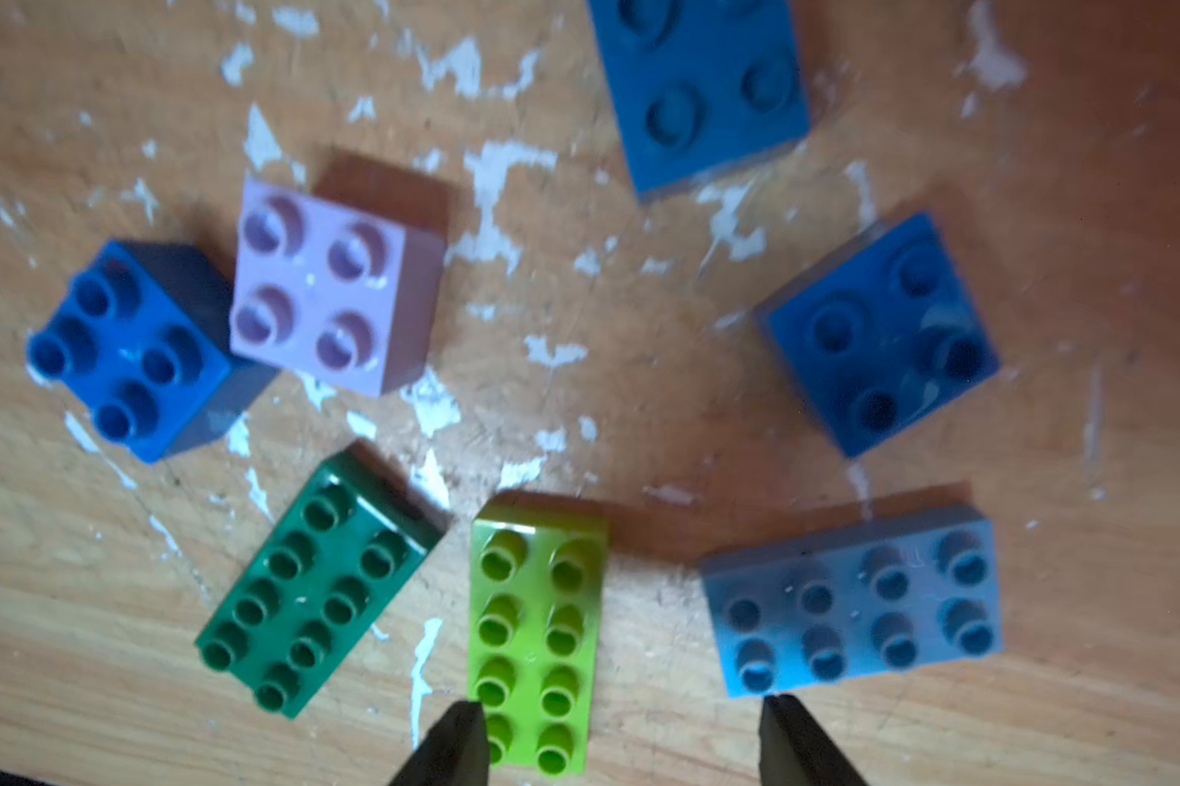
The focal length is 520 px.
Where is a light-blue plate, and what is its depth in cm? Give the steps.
Location: (853, 612)
Edge pixels: (841, 528), (867, 675)
Apparent span = √((867 - 841)² + (675 - 528)²) = 149 px
Physical span ≈ 3.3 cm
Distance from the camera = focal length × physical span / apparent span = 520 × 3.3 / 149 = 11.5 cm
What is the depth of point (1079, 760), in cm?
13.6
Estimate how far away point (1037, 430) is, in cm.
11.7
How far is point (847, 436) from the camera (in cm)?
10.0
